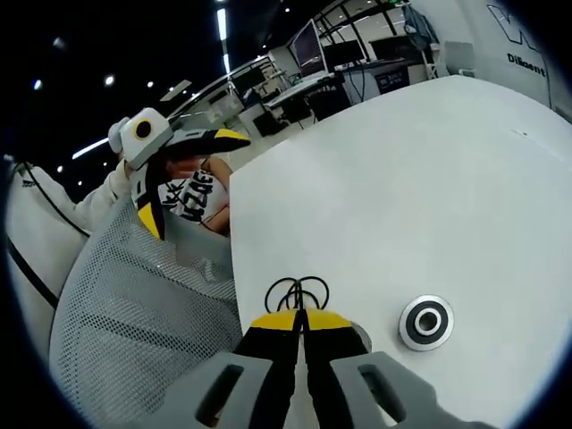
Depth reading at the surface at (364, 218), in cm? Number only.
19.9
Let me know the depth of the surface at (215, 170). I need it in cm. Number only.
69.9
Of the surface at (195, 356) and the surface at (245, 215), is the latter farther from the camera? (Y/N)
Y.
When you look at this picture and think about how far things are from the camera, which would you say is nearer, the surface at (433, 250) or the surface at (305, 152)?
surface at (433, 250)
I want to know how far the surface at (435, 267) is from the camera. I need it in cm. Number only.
12.5
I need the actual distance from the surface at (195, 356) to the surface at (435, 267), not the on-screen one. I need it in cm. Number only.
24.9
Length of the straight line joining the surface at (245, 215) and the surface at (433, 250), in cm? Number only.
27.8
